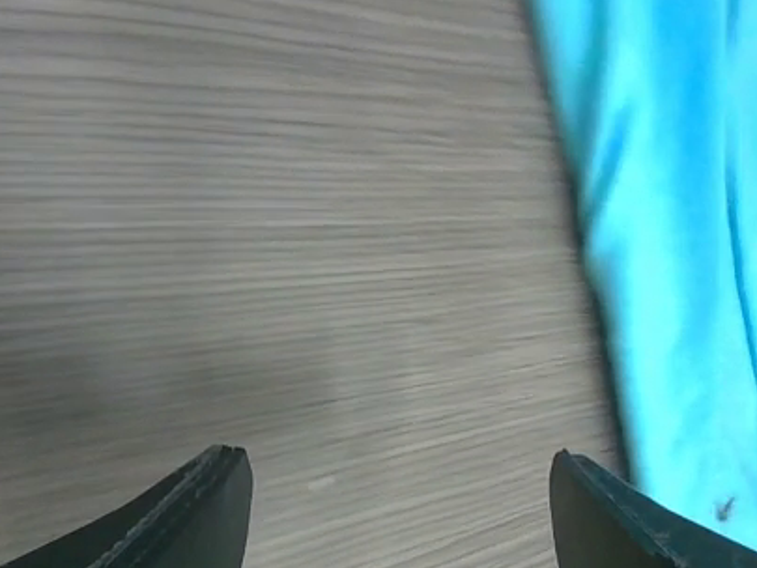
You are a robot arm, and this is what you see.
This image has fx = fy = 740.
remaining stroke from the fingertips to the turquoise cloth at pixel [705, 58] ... 13.9cm
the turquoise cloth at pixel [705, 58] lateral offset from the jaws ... 9.5cm right
